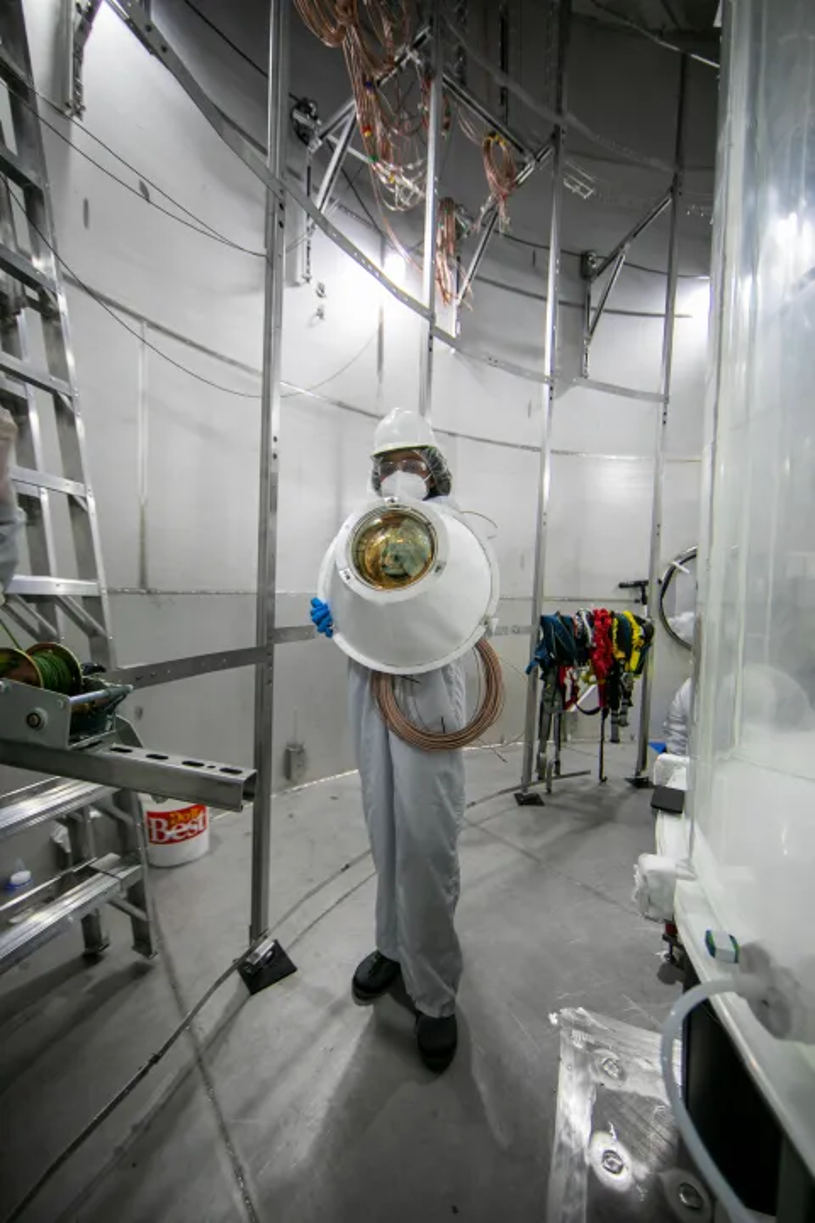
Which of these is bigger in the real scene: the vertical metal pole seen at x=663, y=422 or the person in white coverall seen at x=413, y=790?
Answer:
The vertical metal pole
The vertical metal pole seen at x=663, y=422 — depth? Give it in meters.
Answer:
3.50 meters
